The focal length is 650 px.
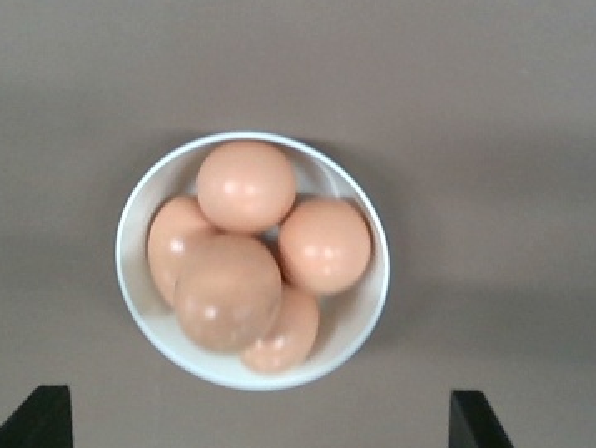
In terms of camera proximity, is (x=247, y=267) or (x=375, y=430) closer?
(x=247, y=267)

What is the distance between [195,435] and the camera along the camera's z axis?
1.217 feet

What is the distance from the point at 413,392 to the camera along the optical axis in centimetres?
34.9

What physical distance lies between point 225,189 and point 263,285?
0.04 meters

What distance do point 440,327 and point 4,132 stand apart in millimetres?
240

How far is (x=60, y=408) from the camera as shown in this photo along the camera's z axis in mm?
148

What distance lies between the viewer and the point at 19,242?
1.112 ft

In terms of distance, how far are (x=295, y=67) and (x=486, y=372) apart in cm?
18.5

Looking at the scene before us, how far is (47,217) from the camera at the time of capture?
13.10 inches

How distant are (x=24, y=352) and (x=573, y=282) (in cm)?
29.3

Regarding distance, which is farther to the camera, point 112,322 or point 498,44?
point 112,322

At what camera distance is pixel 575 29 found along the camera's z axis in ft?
0.91

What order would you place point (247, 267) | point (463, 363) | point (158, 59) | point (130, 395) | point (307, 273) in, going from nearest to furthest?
point (247, 267) < point (307, 273) < point (158, 59) < point (463, 363) < point (130, 395)

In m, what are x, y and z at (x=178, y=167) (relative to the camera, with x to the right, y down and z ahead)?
(-0.052, -0.025, 0.283)

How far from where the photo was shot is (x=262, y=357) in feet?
0.95

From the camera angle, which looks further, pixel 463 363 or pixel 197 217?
pixel 463 363

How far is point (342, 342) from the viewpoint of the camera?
0.972 feet

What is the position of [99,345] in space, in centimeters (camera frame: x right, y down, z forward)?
(-10.7, 6.5, 35.6)

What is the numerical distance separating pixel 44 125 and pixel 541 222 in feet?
0.81

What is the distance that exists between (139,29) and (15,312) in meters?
0.17

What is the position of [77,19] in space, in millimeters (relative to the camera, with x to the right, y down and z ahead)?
(-103, -96, 296)

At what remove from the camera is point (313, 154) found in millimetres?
265

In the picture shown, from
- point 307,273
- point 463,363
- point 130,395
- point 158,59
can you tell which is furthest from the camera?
point 130,395
